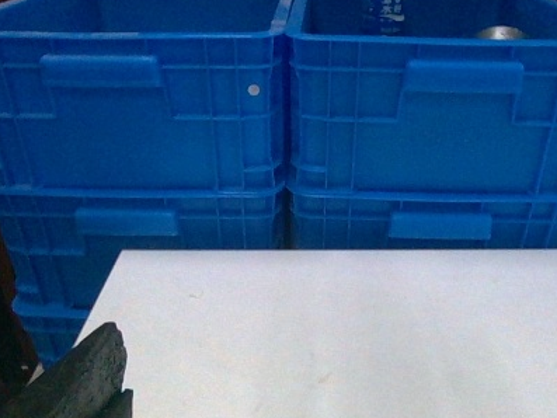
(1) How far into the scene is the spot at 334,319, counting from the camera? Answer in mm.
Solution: 486 mm.
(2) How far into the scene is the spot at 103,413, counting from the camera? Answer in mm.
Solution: 93 mm.
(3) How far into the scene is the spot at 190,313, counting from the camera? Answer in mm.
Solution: 497 mm.
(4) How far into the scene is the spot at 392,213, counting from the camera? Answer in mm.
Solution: 570 mm.
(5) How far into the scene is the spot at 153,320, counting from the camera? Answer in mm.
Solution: 491 mm.
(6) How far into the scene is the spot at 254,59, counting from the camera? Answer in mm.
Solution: 503 mm.
